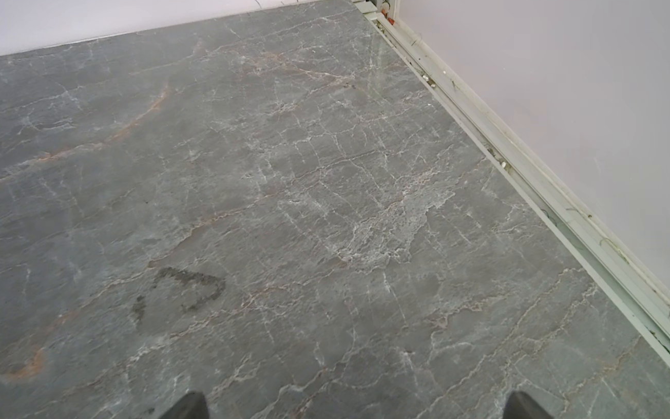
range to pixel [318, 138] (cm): 28
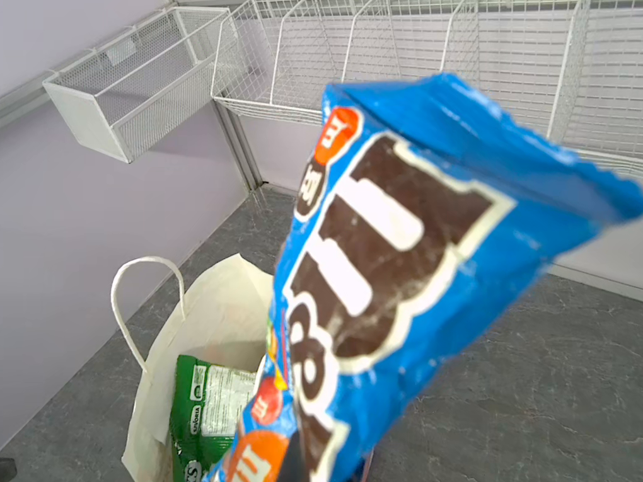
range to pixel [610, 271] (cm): 61
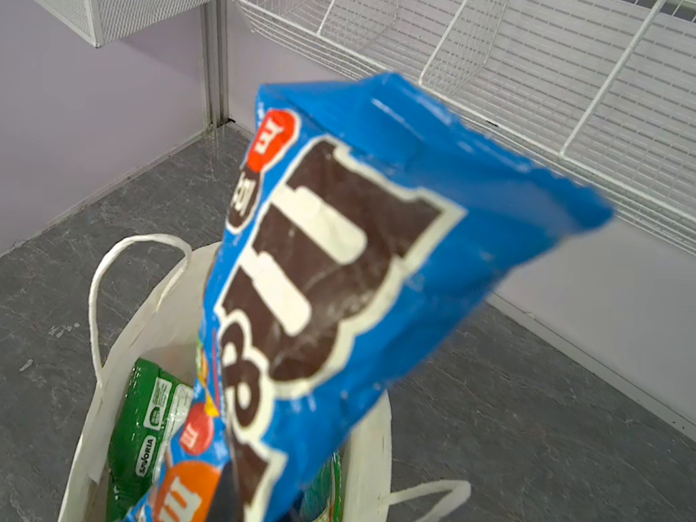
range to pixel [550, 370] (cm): 63
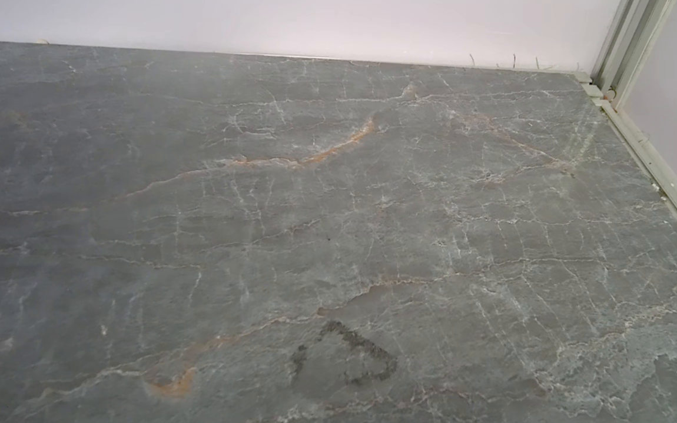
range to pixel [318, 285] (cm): 22
